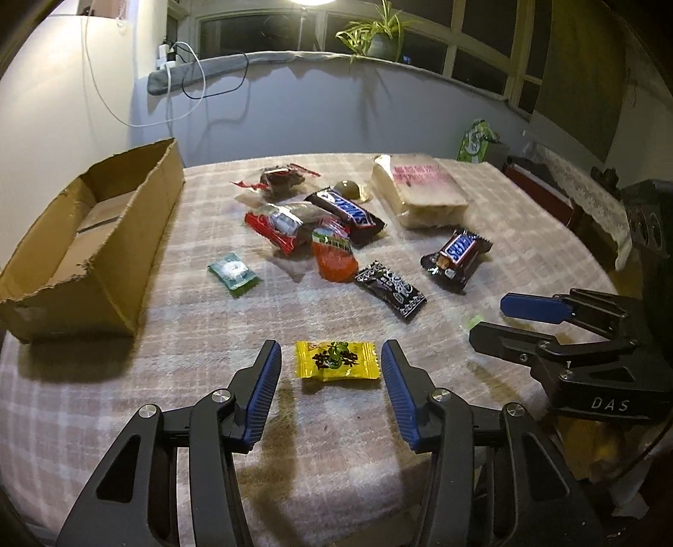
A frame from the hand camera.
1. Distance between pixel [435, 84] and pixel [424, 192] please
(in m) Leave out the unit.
0.757
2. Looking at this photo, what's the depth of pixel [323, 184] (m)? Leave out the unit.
0.297
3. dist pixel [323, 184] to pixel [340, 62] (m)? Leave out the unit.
0.583
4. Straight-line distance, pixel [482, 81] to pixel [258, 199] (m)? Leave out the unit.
2.094
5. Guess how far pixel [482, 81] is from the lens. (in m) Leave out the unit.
1.260
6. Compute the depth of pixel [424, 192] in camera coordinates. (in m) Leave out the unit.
0.244
